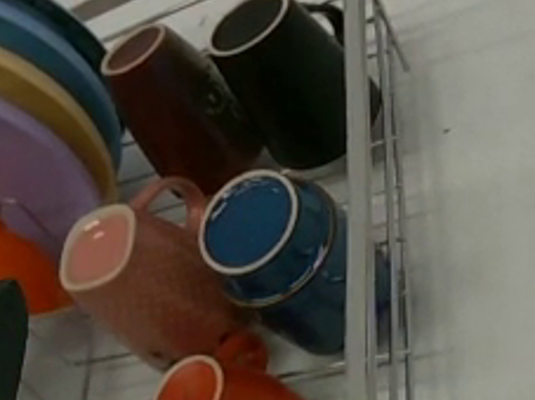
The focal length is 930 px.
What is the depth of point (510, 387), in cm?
41.0
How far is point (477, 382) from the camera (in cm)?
41.9
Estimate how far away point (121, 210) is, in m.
0.428
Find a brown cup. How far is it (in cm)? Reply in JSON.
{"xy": [177, 107], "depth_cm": 49.1}
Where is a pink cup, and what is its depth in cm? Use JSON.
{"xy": [135, 271], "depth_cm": 41.2}
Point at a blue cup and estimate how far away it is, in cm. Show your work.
Position in the image: (272, 229)
Edge pixels: (272, 327), (276, 171)
Span in the image = √((276 − 272)² + (327 − 171)²) = 156 px
Actual span ≈ 7.0 cm
Distance from the camera = focal length × actual span ÷ span in the image = 930 × 7.0 ÷ 156 = 41.7 cm
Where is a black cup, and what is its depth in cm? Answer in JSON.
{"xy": [276, 60], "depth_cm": 45.3}
